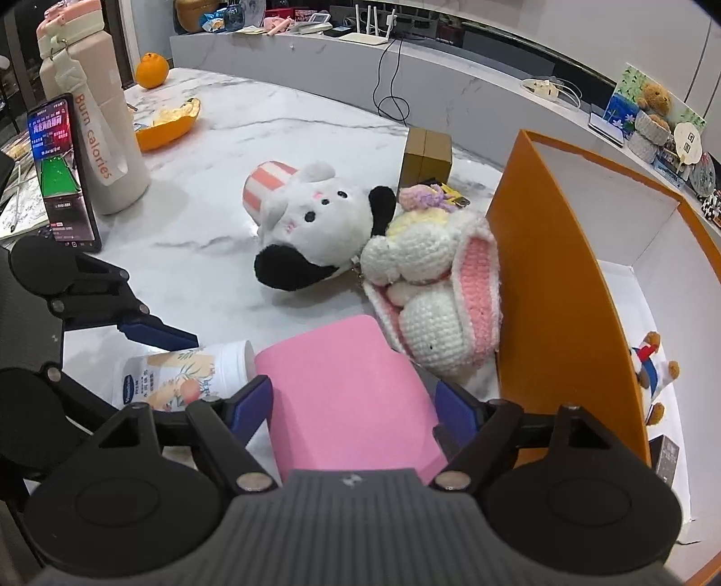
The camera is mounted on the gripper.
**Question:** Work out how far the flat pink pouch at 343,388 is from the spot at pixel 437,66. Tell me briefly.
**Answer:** About 128.6 cm apart.

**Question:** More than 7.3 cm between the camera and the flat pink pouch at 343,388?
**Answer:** Yes.

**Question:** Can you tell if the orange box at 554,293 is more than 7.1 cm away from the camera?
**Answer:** Yes.

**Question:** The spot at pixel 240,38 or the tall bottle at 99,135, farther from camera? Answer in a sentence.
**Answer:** It's the spot at pixel 240,38.

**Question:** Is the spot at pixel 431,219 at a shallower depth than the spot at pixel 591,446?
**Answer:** No.

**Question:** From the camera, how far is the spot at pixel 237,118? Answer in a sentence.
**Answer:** It's about 42.2 cm away.

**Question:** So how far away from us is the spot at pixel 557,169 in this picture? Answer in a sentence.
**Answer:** That's 22.0 cm.

